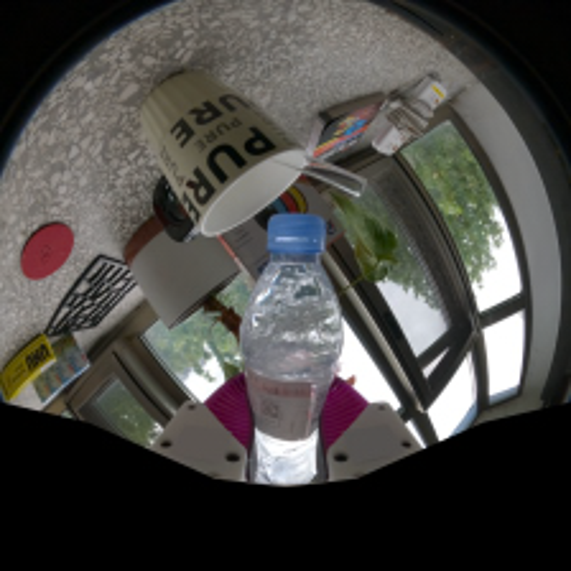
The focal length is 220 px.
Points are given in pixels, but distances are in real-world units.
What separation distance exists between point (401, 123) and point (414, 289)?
2.307ft

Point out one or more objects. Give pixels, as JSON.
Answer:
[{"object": "blue cap", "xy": [296, 235]}]

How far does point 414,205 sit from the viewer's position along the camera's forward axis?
84.0cm

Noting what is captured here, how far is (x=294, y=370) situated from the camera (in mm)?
94

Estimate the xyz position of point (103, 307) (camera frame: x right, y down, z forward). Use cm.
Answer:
(-42.1, 5.2, 37.9)

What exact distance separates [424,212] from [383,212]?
20.9 centimetres

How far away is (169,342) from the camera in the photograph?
26.90 inches

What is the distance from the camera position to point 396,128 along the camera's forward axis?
40.7 centimetres

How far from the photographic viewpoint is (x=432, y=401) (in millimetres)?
772

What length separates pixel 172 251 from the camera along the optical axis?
0.287 meters

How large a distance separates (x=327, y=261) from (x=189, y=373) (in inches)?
24.20

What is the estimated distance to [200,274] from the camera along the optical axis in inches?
11.70

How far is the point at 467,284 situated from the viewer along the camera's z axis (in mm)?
852

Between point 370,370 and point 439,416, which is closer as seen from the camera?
point 370,370

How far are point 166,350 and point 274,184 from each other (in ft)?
2.411

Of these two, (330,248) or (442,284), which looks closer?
(330,248)

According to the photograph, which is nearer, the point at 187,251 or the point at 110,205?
the point at 110,205

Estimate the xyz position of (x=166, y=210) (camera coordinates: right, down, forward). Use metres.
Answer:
(-0.105, -0.066, 0.169)
